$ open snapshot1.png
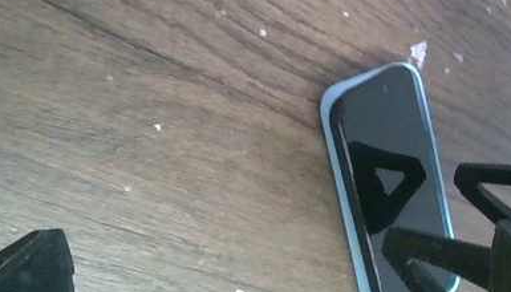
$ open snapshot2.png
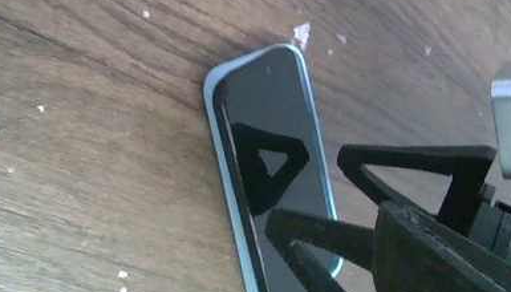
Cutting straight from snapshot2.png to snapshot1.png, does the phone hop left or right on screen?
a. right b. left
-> a.
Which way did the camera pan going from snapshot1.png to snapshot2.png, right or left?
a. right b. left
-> a.
